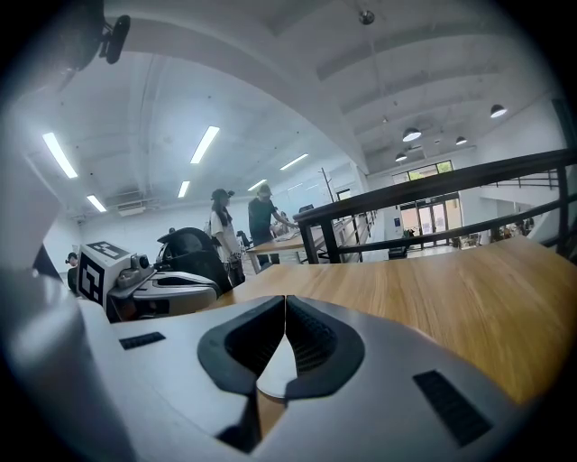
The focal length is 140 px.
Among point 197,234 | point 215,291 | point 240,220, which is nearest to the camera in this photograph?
point 215,291

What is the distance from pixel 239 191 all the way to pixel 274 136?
3489 mm

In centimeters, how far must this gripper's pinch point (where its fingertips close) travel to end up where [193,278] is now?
15.5

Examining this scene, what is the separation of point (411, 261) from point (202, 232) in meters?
0.898

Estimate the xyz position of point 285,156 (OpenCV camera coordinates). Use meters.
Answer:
(-0.101, -3.055, 5.294)

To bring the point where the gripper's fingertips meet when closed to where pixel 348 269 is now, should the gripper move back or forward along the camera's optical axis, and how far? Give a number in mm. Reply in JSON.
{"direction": "forward", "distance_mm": 391}

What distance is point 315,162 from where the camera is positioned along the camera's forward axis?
16.997ft

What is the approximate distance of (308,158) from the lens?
204.40 inches

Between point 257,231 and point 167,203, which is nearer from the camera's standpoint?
point 257,231

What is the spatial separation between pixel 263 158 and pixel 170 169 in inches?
131.09

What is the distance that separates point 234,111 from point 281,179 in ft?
12.644

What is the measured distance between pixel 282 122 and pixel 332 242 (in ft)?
13.599

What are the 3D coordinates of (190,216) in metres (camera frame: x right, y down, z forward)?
(-4.052, -0.562, 4.974)

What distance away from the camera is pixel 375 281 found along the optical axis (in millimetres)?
362

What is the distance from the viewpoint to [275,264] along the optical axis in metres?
0.838

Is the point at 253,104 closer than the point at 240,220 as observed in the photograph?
Yes

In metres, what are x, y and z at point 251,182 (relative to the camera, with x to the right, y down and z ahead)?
(-1.809, -2.313, 6.400)

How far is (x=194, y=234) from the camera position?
1.924 ft

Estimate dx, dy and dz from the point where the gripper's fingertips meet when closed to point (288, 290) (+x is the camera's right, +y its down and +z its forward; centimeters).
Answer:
(1.1, 17.3, 37.7)

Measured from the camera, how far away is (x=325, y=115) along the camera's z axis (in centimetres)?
164.3

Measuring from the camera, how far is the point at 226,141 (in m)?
3.315

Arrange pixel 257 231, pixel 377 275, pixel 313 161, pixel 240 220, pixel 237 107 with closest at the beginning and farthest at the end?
pixel 377 275
pixel 257 231
pixel 237 107
pixel 313 161
pixel 240 220

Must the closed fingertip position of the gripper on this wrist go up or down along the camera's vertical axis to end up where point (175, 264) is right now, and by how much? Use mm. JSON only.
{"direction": "down", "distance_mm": 104}

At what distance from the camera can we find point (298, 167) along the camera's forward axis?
5.649 m

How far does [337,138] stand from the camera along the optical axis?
2.282 m

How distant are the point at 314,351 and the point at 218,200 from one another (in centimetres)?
174.0

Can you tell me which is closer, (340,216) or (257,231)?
(340,216)
